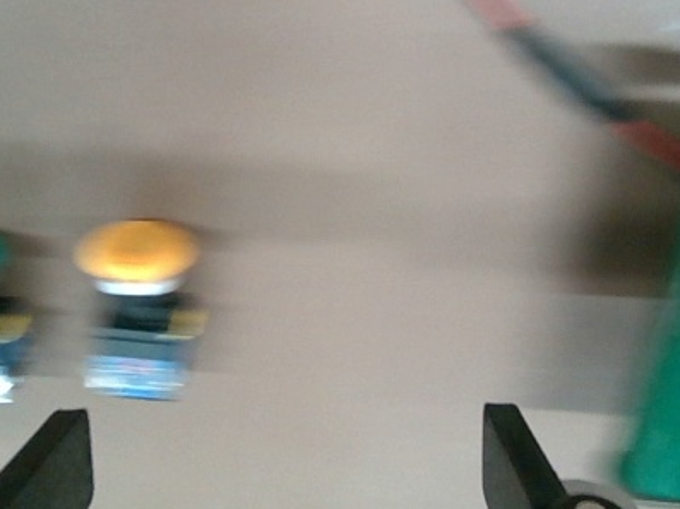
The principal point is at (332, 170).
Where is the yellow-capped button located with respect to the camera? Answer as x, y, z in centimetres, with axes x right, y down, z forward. -8.2, 3.3, 27.4
